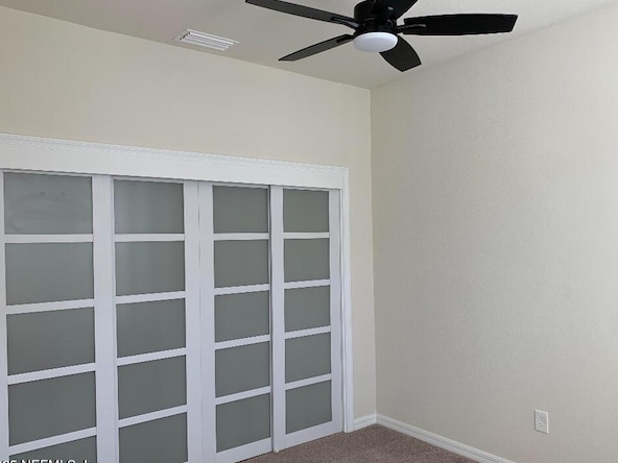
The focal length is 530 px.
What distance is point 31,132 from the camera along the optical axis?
2901 mm

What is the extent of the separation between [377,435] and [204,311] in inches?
68.0

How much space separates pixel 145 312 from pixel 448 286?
210cm

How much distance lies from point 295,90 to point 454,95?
1163 millimetres

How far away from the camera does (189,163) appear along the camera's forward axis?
3.46 metres

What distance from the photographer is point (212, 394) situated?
11.9 feet

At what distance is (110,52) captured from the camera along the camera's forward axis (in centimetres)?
319

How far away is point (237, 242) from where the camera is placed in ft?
12.4

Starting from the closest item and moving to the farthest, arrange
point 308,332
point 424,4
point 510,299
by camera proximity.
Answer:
point 424,4
point 510,299
point 308,332

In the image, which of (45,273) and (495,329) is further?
(495,329)

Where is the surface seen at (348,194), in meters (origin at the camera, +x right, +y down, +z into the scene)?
(0.32, -0.30, 4.31)

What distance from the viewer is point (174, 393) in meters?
3.47

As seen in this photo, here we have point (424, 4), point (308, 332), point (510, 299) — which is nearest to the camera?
point (424, 4)

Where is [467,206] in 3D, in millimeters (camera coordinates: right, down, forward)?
(1097, -170, 3696)

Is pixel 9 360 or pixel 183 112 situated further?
pixel 183 112

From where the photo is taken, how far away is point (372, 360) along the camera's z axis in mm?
4435

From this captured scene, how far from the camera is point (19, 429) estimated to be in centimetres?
288

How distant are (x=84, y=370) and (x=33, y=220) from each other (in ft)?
3.00

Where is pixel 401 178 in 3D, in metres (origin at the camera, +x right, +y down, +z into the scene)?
(0.72, -0.41, 4.18)

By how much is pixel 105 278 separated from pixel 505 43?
2.91 metres

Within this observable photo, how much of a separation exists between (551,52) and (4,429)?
3766 millimetres

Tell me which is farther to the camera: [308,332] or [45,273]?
[308,332]

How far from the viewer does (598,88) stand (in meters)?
3.00
